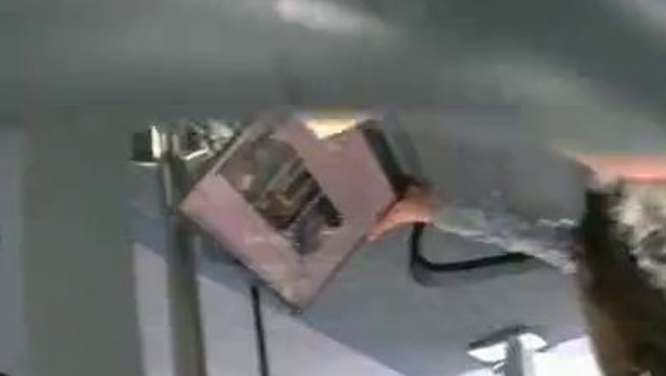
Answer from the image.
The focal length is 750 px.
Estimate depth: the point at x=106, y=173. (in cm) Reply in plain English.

About 124 cm from the camera.

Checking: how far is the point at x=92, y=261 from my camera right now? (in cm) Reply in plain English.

111 cm from the camera.

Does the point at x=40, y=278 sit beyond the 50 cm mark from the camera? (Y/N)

Y.

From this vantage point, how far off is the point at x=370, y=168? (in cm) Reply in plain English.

It's roughly 95 cm from the lens.

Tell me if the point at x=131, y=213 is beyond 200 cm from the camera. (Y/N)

N.

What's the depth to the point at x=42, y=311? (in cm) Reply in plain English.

Roughly 100 cm.

